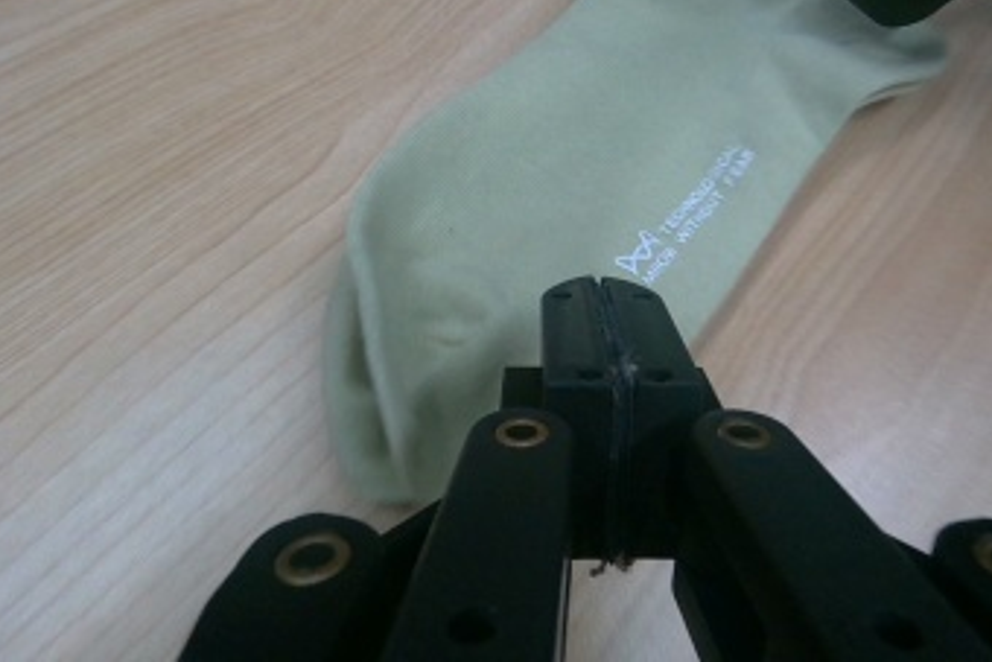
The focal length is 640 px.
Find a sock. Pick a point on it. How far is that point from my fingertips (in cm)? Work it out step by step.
Where the fingertips would meet: pixel (591, 354), depth ≈ 11.4 cm
Sock: pixel (617, 161), depth ≈ 15.4 cm
Forward = object depth - fingertip depth = 15.4 - 11.4 = 4.0 cm
Right of the fingertips ≈ 1.0 cm
Down from the fingertips ≈ -4.4 cm
Total distance = √(forward² + right² + down²) = √(4.0² + 1.0² + (-4.4)²) = 6.0 cm
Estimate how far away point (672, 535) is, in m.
0.082
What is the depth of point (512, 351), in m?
0.124
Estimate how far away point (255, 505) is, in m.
0.124
